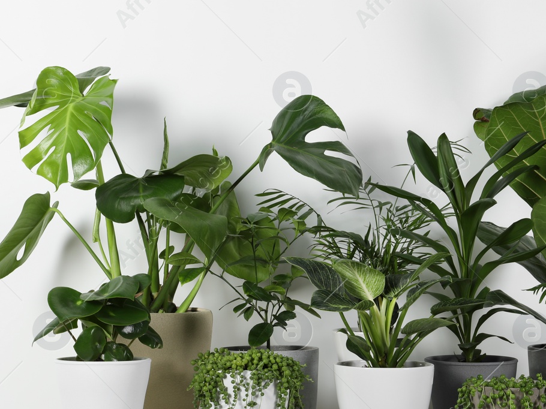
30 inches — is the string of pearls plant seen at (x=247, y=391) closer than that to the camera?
no

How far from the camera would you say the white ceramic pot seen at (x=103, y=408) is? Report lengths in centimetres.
around 135.3 centimetres

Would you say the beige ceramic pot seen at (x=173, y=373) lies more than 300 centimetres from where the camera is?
no

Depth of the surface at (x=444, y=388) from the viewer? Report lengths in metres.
around 1.479 metres

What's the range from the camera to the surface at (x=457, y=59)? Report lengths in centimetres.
around 172.4 centimetres

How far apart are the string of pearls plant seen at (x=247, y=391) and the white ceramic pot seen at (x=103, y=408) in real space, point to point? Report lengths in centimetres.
around 20.9 centimetres

